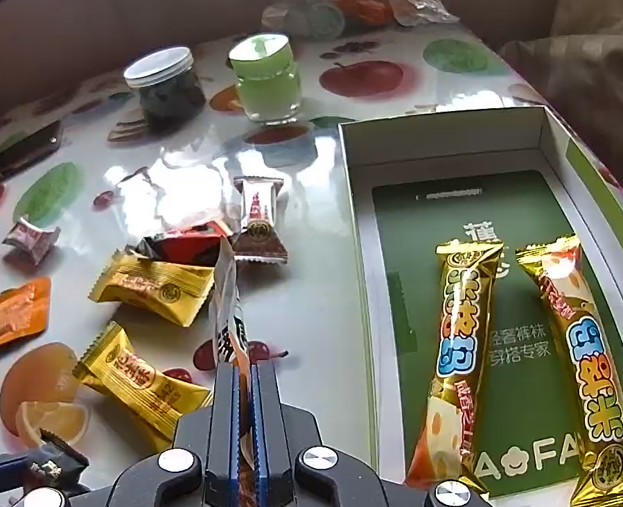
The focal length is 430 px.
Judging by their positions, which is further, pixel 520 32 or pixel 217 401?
pixel 520 32

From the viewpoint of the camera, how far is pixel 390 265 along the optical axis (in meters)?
0.227

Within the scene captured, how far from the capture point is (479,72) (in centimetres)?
36.2

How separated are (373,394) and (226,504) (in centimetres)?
11.3

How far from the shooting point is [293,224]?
264 millimetres

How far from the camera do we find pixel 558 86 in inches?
19.71

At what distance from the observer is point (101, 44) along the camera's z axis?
55.9 centimetres

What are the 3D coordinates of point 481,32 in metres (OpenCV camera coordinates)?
(0.286, -0.348, 0.582)

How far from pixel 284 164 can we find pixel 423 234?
0.122m

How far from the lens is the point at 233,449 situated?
0.273 ft

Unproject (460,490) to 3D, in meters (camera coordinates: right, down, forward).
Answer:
(0.030, 0.044, 0.069)

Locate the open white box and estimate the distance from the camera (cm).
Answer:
(558, 136), 23.7 cm

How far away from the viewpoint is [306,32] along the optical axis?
47.7 cm

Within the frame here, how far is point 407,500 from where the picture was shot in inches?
2.85

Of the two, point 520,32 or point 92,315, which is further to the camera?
point 520,32

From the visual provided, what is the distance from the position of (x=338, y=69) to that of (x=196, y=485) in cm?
41.6

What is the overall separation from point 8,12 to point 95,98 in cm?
27.3

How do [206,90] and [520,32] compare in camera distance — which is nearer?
[206,90]
